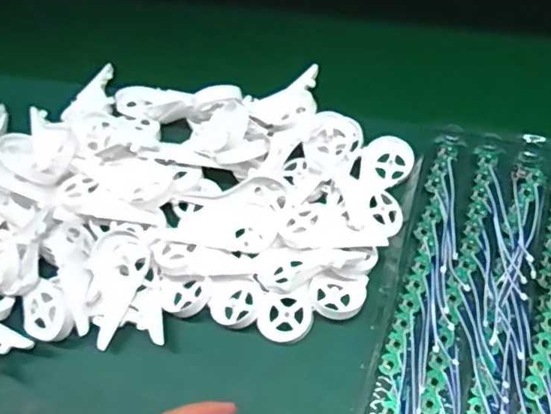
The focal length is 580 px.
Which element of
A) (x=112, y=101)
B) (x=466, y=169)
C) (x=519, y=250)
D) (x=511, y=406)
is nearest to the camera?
(x=511, y=406)

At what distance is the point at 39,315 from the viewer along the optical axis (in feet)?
1.626

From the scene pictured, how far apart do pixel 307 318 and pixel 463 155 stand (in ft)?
0.676

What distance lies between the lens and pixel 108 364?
0.486 meters

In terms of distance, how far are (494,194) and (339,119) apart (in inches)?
6.18

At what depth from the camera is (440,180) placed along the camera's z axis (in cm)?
50.4

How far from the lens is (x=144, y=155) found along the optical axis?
21.31 inches

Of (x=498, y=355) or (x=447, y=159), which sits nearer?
(x=498, y=355)

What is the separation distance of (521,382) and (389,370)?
0.326ft

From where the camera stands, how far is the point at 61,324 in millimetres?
489

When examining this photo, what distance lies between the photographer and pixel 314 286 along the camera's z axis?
0.474 m

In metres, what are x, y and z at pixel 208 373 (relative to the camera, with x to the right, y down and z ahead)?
(-0.053, 0.136, 0.472)

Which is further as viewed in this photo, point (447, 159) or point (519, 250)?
point (447, 159)

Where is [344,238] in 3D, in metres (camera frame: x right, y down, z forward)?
(0.058, 0.027, 0.474)

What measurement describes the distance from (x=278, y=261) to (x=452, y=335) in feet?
0.522

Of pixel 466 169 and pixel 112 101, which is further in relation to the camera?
pixel 112 101

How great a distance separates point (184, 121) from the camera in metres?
0.593

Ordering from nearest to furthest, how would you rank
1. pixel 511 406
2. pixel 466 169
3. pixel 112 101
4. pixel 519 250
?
1. pixel 511 406
2. pixel 519 250
3. pixel 466 169
4. pixel 112 101

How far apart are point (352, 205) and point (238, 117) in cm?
12.2

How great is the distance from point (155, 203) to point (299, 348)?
0.171m

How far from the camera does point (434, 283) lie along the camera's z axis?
0.456 metres

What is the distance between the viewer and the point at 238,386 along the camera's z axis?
463 mm

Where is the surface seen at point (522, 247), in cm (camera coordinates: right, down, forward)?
(20.5, 3.3, 45.6)
